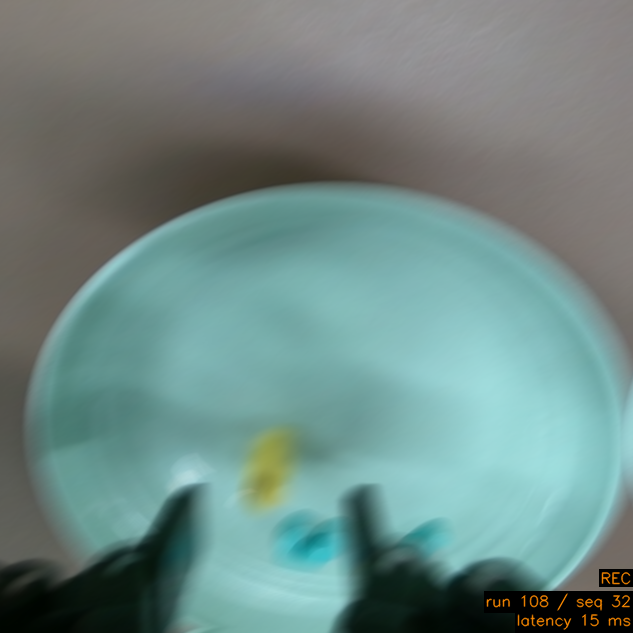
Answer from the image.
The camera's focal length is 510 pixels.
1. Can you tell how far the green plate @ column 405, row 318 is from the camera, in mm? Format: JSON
{"value_mm": 170}
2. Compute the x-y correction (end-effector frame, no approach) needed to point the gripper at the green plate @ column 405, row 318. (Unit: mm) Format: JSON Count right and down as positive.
{"right_mm": 44, "down_mm": -63}
